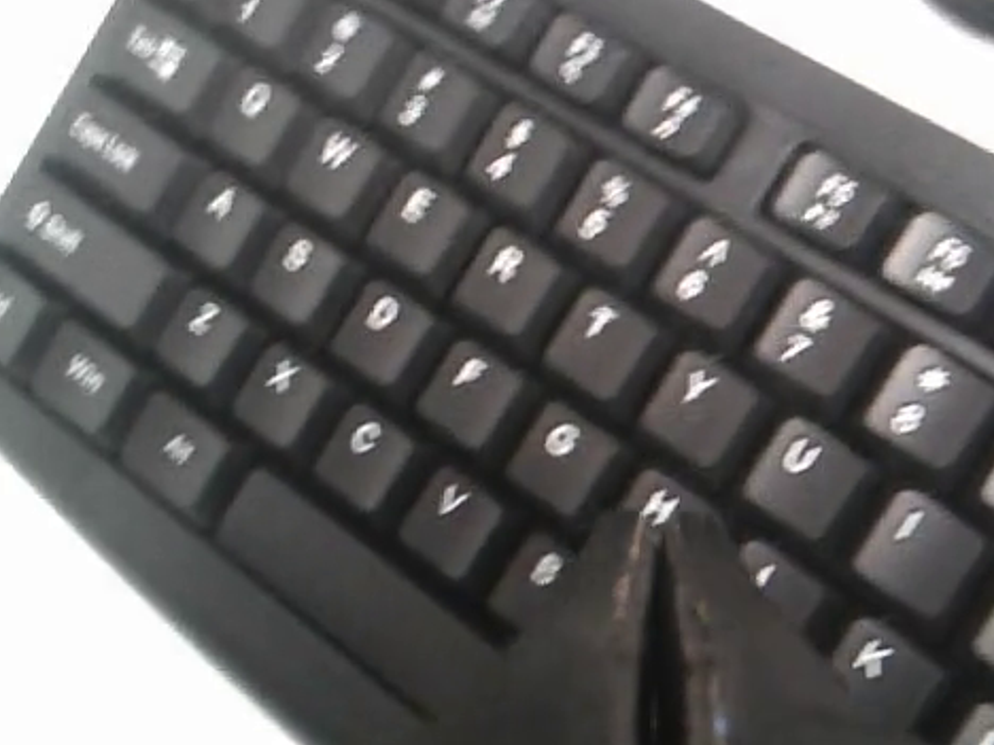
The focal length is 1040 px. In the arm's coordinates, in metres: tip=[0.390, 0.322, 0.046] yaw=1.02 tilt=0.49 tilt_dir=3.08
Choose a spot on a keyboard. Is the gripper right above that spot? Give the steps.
Keyboard: at (417, 243)
Going straight down, the gripper lands at: (714, 591)
Error right in the picture ≈ -0.051 m
Error up in the picture ≈ 0.054 m
Picture right, in the arm's axes = (cos(yaw), sin(yaw)) = (cos(1.02), sin(1.02)) = (0.523, 0.852)
Picture up, in the arm's axes = (-sin(yaw), cos(yaw)) = (-0.852, 0.523)
Move = error right · picture right + error up · picture up = -0.051 · (0.523, 0.852) + 0.054 · (-0.852, 0.523) = (-0.073, -0.015) m
Target = tip + move = (0.390, 0.322) + (-0.073, -0.015) = (0.317, 0.307) m
Length of the move = √((-0.073)² + (-0.015)²) = 0.075 m
Lined up (within 0.02 m)? 0.075 ≥ 0.02, so no
